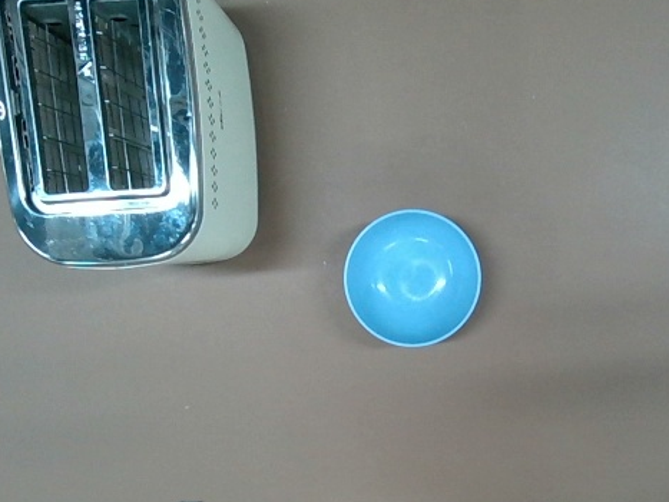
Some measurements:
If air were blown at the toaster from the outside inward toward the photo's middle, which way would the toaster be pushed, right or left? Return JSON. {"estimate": "right"}
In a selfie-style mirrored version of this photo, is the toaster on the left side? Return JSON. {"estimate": "no"}
